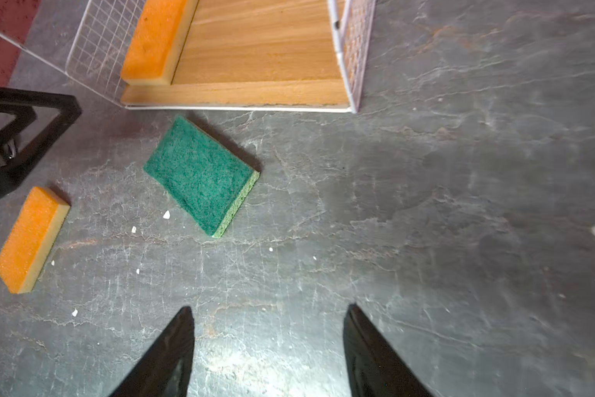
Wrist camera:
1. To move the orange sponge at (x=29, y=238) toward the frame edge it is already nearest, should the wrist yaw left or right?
Right
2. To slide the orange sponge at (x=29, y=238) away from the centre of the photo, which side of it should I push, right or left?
Right
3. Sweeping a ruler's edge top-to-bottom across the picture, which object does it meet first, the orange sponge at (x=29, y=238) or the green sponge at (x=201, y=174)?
The green sponge
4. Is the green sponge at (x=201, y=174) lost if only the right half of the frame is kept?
Yes
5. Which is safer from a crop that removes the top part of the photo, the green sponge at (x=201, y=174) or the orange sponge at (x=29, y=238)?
The orange sponge
